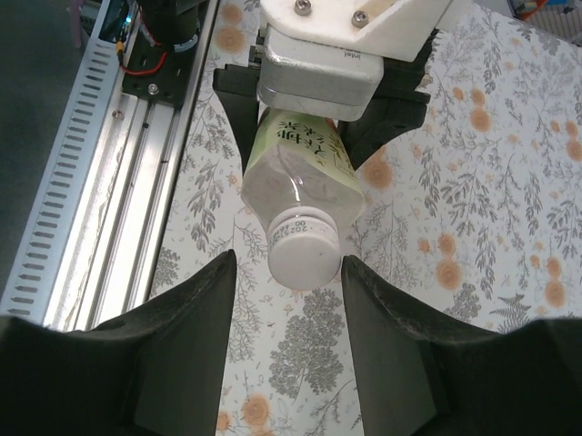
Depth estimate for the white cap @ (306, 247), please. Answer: 13.9 centimeters
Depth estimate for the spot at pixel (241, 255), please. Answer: 42.1 centimeters
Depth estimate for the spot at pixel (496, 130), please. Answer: 57.9 centimeters
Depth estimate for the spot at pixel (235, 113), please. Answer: 20.6 centimeters
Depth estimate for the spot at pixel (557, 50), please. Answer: 66.6 centimeters
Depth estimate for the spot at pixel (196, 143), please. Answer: 43.3 centimeters
